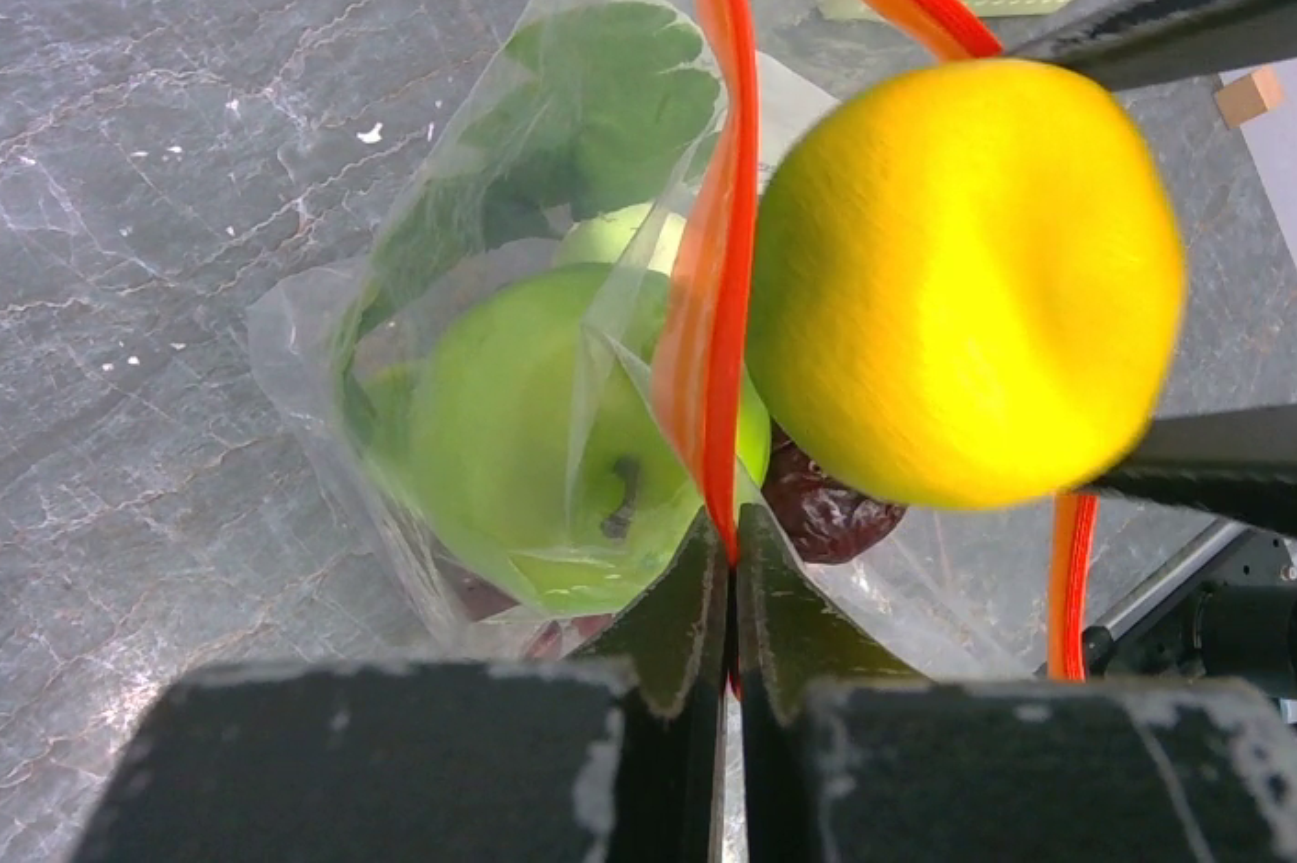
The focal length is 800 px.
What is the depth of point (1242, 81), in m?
0.571
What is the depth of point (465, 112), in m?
0.319
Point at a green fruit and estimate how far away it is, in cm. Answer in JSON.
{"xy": [568, 537], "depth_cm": 16.5}
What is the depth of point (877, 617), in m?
0.383
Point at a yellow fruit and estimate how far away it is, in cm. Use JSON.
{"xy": [969, 294], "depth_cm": 10.7}
